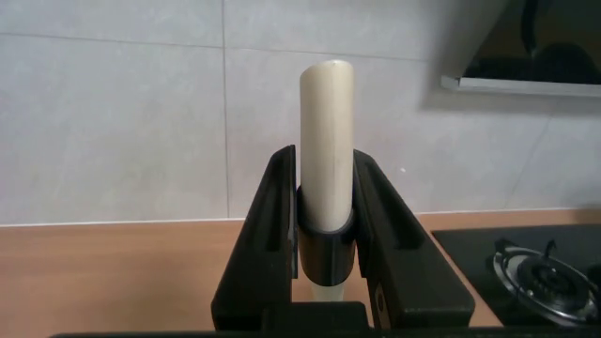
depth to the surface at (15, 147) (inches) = 23.1
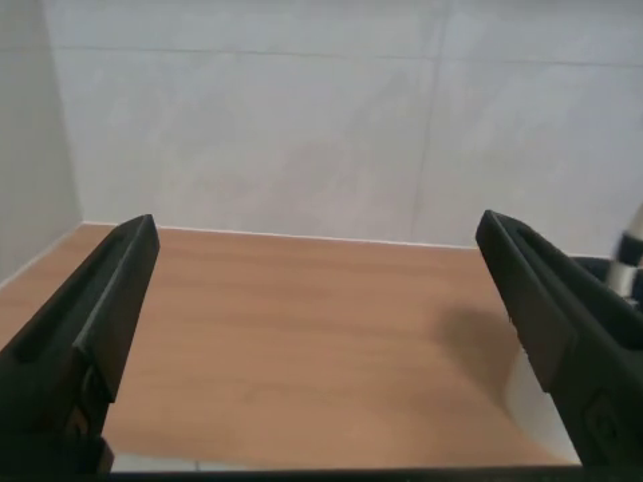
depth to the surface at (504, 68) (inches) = 33.5
